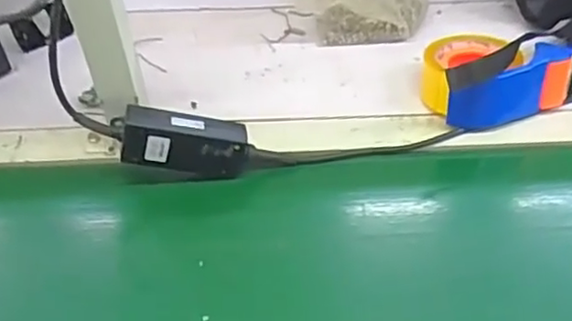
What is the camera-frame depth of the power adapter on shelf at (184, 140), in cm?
60.7
